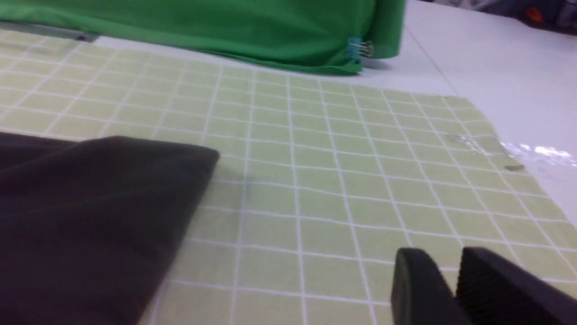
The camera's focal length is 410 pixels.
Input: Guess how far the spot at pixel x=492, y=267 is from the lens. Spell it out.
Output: ten centimetres
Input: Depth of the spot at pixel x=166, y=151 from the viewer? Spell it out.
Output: thirty-five centimetres
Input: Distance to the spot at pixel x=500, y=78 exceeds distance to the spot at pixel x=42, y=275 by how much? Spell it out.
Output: fifty-three centimetres
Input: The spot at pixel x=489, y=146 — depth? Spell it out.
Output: fifty-three centimetres
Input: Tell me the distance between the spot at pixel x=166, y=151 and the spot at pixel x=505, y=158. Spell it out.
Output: forty centimetres
